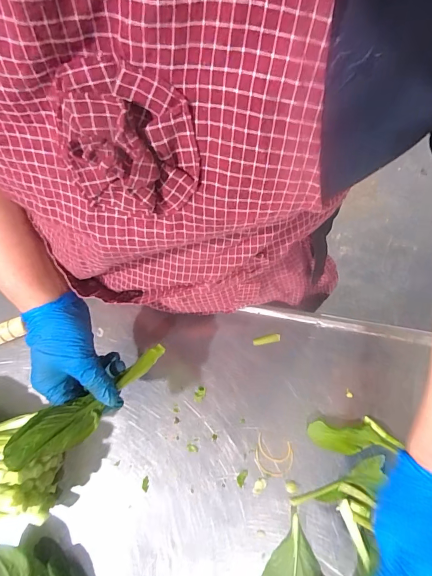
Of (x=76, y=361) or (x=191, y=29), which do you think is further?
(x=76, y=361)

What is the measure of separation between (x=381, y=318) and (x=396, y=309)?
62mm

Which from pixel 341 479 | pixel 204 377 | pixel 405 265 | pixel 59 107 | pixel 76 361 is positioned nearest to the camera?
pixel 59 107

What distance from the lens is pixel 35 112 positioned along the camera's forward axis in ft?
0.595

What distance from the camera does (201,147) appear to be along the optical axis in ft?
0.589

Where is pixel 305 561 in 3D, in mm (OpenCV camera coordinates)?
(94, 287, 388)

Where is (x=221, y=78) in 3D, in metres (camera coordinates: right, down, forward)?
(0.002, -0.088, 0.156)

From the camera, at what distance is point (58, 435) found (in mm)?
334

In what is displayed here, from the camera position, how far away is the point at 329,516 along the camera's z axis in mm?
408

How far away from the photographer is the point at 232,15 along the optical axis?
0.140m

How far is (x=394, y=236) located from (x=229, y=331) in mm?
1148

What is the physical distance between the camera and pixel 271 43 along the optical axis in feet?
0.470

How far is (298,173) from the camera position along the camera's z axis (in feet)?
0.597

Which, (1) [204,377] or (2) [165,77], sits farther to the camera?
(1) [204,377]

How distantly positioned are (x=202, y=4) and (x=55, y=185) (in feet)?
0.405

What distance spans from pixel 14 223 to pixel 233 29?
0.278 m

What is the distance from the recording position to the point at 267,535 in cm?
40.5

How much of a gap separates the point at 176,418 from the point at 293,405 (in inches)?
5.74

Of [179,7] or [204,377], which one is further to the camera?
[204,377]

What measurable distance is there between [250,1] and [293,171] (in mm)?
71

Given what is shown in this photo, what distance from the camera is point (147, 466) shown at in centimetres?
44.3

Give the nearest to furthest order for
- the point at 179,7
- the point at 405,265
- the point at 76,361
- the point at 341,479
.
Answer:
the point at 179,7, the point at 76,361, the point at 341,479, the point at 405,265

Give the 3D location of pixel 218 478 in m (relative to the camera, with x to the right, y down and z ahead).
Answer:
(0.003, 0.223, 0.432)
